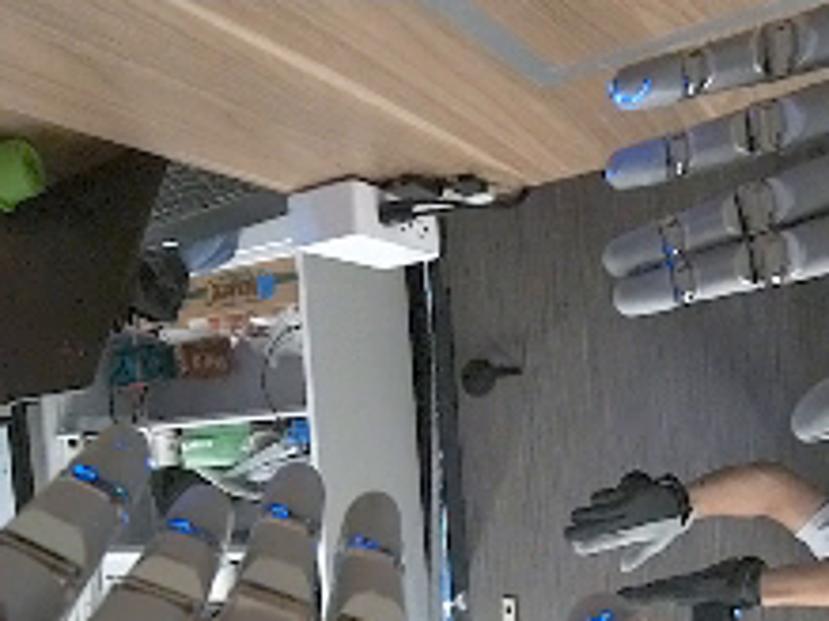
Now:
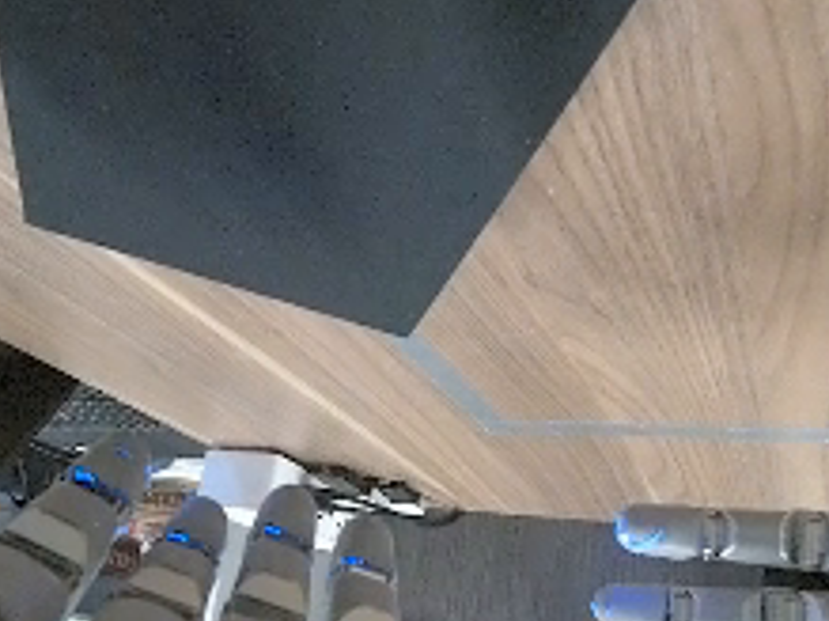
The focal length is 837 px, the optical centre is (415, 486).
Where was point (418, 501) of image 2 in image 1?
[487, 189]
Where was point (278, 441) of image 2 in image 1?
[351, 165]
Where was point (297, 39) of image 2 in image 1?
out of view
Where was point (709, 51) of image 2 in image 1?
out of view
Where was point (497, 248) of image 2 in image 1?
out of view
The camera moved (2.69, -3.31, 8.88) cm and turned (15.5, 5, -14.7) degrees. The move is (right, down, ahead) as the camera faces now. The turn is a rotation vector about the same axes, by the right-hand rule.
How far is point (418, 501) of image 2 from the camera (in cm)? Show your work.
In image 1: (487, 189)
Lens distortion: small, but non-square pixels can throw off triangulation
Depth ~ 67.4 cm
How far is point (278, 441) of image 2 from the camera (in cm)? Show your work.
In image 1: (351, 165)
Lens distortion: small, but non-square pixels can throw off triangulation
Depth ~ 60.5 cm
